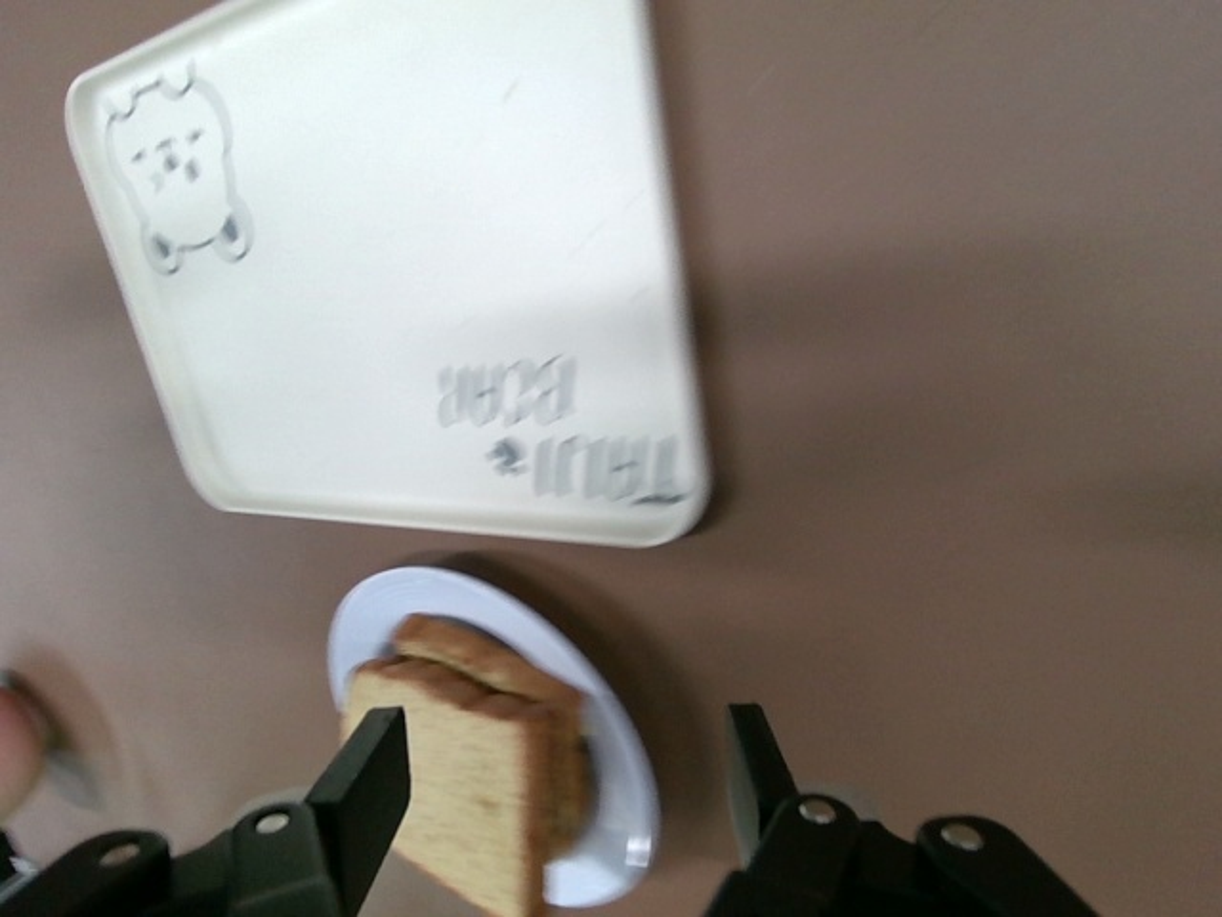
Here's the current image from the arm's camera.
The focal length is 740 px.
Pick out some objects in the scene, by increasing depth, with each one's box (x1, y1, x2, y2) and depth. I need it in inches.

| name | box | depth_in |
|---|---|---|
| white rectangular tray | [67, 0, 708, 544] | 14.1 |
| bread slice | [344, 659, 554, 917] | 14.4 |
| white plate | [328, 567, 659, 907] | 15.0 |
| bread slice | [393, 613, 590, 856] | 15.0 |

